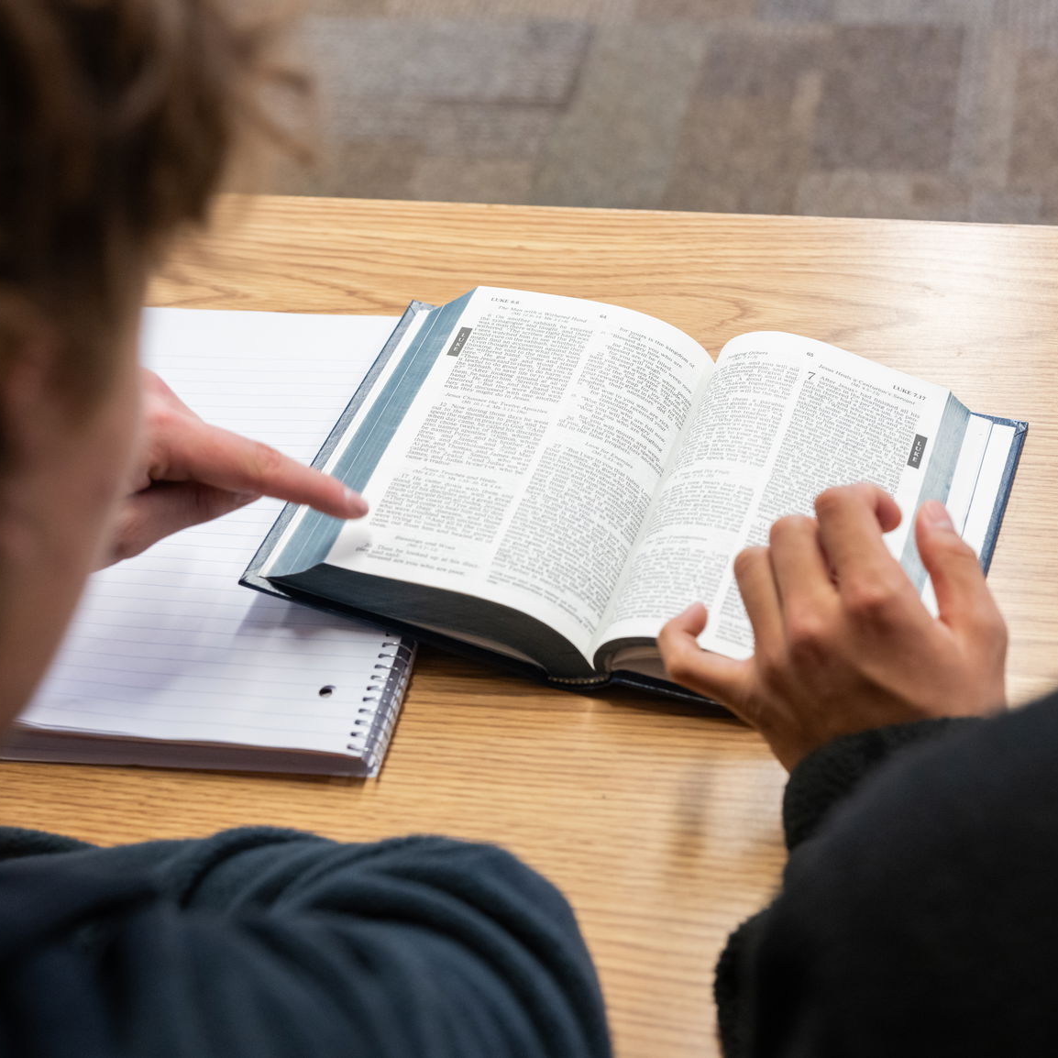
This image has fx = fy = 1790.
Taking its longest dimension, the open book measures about 326mm.
